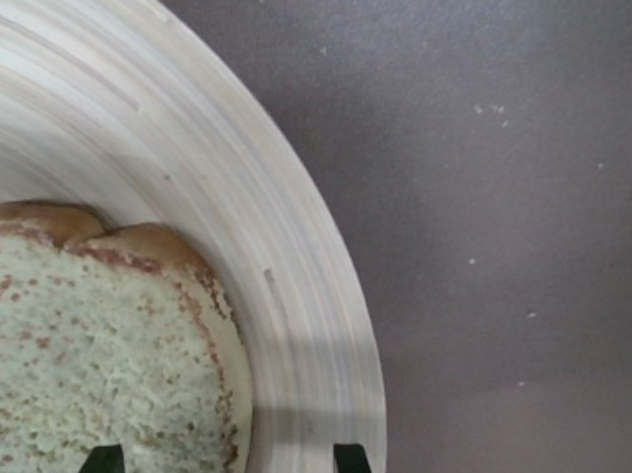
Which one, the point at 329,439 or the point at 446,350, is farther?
the point at 446,350

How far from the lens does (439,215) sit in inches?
7.78

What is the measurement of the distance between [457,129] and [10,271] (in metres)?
0.131

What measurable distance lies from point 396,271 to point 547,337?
5.4 cm

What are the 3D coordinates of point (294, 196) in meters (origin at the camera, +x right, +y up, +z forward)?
(-0.005, 0.009, 0.151)

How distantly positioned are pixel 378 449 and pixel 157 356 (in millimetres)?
62

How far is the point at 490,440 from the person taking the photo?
0.717 ft

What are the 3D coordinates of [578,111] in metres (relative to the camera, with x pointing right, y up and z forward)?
(0.076, 0.037, 0.193)

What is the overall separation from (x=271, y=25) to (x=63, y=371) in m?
0.112

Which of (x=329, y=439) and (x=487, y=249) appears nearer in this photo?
(x=329, y=439)

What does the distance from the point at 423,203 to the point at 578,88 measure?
0.055 meters

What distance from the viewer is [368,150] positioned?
0.627ft

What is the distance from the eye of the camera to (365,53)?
0.603ft

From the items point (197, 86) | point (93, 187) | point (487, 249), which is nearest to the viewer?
point (197, 86)

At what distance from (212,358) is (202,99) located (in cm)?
6.5

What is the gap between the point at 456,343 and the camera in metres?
0.209

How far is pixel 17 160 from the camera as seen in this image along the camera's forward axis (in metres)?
0.166

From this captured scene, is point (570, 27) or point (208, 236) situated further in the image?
point (570, 27)

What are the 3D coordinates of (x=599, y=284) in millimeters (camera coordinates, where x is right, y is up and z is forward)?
(89, -15, 207)

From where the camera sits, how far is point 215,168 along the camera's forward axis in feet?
0.503

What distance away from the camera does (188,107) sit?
14.7cm

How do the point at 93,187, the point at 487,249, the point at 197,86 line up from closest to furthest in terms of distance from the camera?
the point at 197,86 → the point at 93,187 → the point at 487,249

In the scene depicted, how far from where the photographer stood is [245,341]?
0.170m
